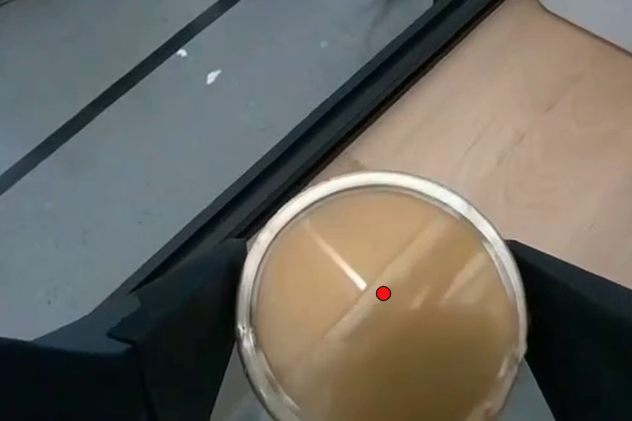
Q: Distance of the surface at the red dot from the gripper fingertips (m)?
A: 0.023 m
